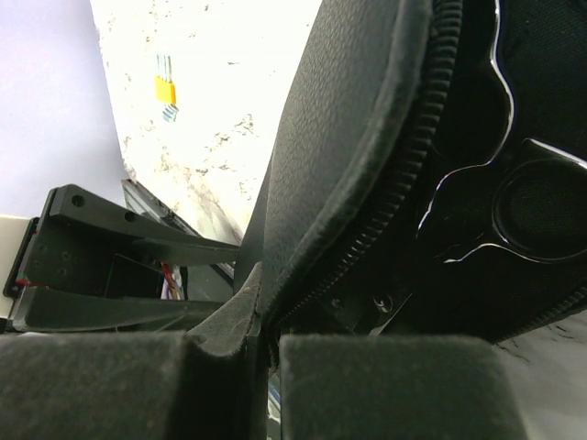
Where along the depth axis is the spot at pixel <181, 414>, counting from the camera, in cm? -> 3.5cm.
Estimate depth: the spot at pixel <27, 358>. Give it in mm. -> 33mm.
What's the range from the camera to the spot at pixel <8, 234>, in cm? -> 20.4cm.
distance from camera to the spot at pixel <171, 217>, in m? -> 0.444m.
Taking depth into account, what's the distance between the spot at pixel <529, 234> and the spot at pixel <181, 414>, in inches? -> 3.7in.
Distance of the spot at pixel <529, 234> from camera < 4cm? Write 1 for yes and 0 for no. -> 0
